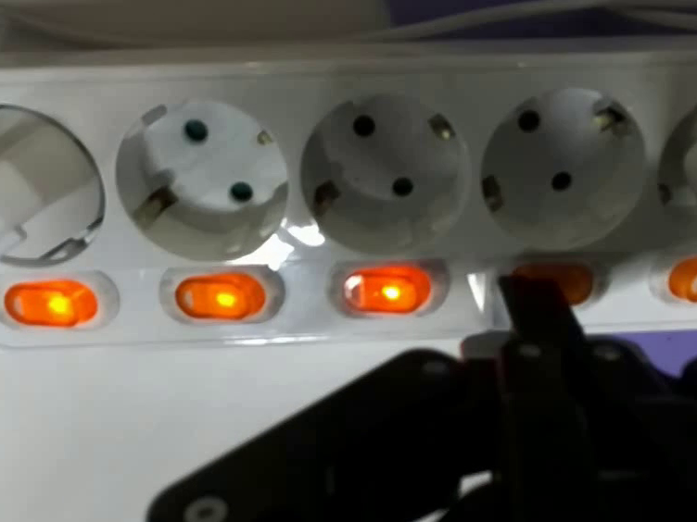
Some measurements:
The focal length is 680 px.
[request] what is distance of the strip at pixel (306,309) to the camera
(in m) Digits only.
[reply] 0.177
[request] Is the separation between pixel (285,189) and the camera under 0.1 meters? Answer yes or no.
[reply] No
